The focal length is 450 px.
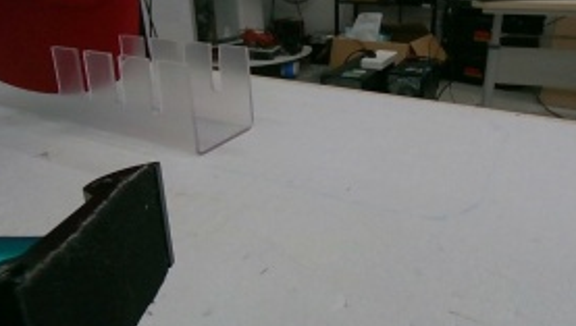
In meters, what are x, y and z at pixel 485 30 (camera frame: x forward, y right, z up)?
(2.622, 1.198, 0.807)

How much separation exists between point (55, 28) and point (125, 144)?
0.12 metres

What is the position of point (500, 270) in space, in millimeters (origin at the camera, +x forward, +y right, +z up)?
(199, 98, -50)

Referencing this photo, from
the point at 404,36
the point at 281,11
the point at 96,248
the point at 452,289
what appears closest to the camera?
the point at 96,248

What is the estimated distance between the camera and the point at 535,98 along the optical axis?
2.47m

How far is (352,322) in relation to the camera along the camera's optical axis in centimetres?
17.8

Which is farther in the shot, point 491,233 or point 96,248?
point 491,233

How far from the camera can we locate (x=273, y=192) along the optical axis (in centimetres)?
27.9

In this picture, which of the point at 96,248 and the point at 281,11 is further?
the point at 281,11

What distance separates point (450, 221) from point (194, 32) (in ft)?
8.53

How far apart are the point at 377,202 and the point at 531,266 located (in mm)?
89

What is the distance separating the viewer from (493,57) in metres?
1.70

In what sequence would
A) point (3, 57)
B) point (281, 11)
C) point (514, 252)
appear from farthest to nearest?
point (281, 11) → point (3, 57) → point (514, 252)

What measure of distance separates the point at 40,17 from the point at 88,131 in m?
0.10

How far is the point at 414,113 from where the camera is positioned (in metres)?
0.40

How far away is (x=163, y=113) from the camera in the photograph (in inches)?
13.17

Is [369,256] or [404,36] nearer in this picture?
[369,256]

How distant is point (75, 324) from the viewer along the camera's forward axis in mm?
65

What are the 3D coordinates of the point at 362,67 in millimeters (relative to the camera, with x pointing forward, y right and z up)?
(1755, 297, 376)

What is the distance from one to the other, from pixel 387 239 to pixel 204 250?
0.09m

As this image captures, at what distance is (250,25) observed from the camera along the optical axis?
327.4 cm

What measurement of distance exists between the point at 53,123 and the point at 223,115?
5.88 inches

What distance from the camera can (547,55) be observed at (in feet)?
5.41
